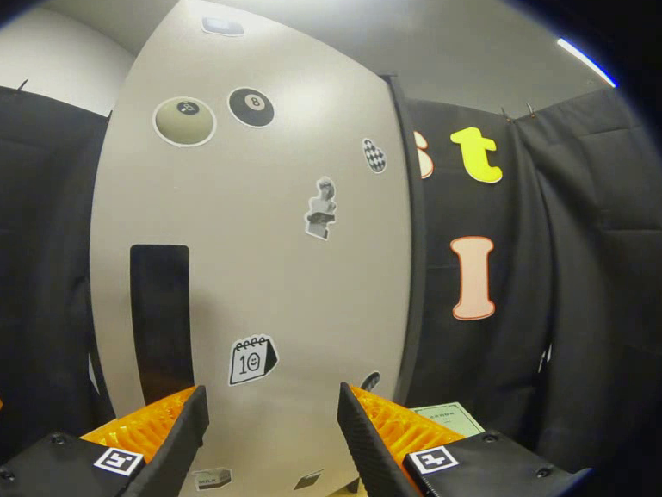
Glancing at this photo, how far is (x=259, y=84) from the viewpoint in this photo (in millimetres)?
188

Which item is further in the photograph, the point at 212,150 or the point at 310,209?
the point at 310,209

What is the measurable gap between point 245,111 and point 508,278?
896mm

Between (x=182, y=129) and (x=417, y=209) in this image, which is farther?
(x=417, y=209)

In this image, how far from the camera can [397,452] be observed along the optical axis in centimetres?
7.3

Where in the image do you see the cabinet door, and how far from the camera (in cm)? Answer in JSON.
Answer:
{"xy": [254, 287], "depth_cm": 18.2}

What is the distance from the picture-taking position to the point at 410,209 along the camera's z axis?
34.5 cm

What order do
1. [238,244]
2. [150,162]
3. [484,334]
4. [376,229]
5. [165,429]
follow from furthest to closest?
[484,334], [376,229], [238,244], [150,162], [165,429]

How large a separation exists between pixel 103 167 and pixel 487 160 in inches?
40.62

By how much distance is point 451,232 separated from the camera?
2.604 feet

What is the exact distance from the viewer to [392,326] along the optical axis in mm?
316

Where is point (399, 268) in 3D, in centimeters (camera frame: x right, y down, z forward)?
(8.4, 2.5, 32.4)

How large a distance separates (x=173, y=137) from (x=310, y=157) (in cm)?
11.6

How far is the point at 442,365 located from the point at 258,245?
81.2 centimetres

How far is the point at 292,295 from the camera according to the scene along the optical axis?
0.678 ft

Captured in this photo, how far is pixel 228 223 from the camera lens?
16.7cm

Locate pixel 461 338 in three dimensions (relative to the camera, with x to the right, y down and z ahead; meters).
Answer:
(0.427, 0.298, 0.757)

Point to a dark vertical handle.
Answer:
(160,321)

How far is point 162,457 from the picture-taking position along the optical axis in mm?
54
